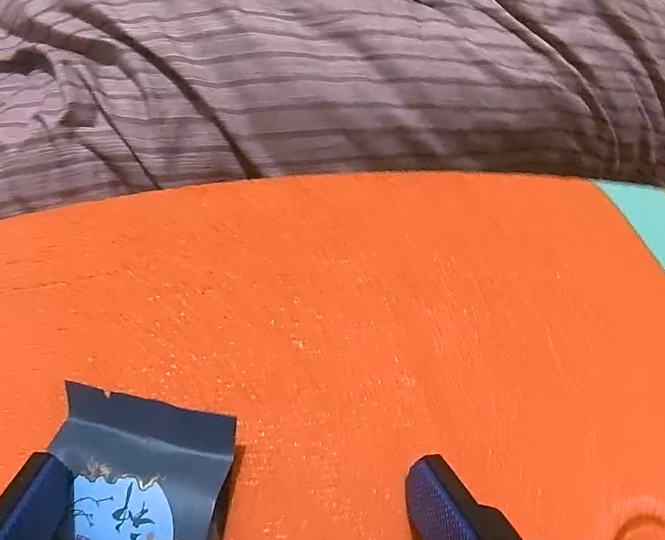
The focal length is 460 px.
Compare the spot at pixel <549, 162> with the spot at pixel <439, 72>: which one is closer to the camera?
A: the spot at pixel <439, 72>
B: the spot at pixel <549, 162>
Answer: A: the spot at pixel <439, 72>
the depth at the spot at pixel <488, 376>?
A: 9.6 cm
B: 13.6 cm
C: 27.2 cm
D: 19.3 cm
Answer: B: 13.6 cm
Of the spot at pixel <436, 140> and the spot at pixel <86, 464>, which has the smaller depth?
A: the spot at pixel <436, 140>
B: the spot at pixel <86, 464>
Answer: B: the spot at pixel <86, 464>
